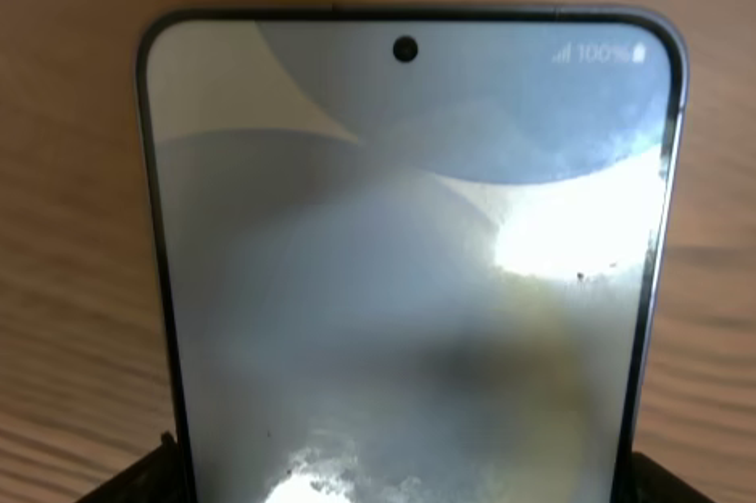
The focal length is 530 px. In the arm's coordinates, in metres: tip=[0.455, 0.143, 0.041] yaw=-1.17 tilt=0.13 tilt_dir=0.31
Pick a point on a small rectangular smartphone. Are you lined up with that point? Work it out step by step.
Small rectangular smartphone: pixel (411, 157)
Where the gripper would land: (405, 474)
Error right in the image ~ 0.000 m
Error up in the image ~ 0.056 m
Image right, in the arm's axes = (cos(yaw), sin(yaw)) = (cos(-1.17), sin(-1.17)) = (0.390, -0.921)
Image up, in the arm's axes = (-sin(yaw), cos(yaw)) = (0.921, 0.390)
Move = error right * image right + error up * image up = 0.000 * (0.390, -0.921) + 0.056 * (0.921, 0.390) = (0.052, 0.022) m
New position = tip + move = (0.455, 0.143) + (0.052, 0.022) = (0.507, 0.165) m
Length of the move = sqrt(0.052**2 + 0.022**2) = 0.056 m
Lined up (within 0.02 m)? 0.056 >= 0.02, so no
